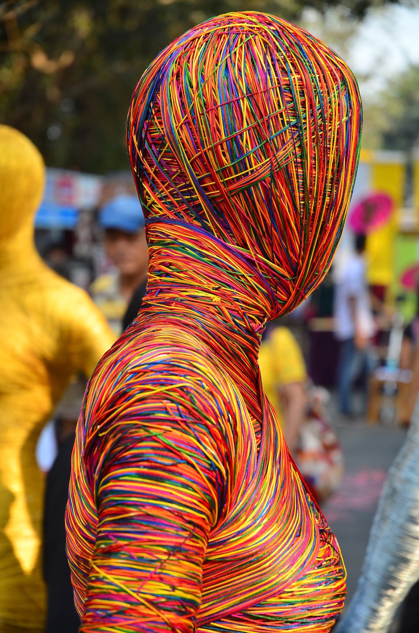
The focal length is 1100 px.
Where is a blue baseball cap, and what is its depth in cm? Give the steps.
Position in the image: (122, 214)
Edge pixels: (99, 214), (143, 214)
Apparent size = 143 - 99 = 44 px
Physical size ≈ 18.1 cm
Distance from the camera = focal length · physical size / apparent size = 1100 · 18.1 / 44 = 452.5 cm
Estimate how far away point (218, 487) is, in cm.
218.9
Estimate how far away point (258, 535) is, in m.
2.256
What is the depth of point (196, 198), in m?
2.279
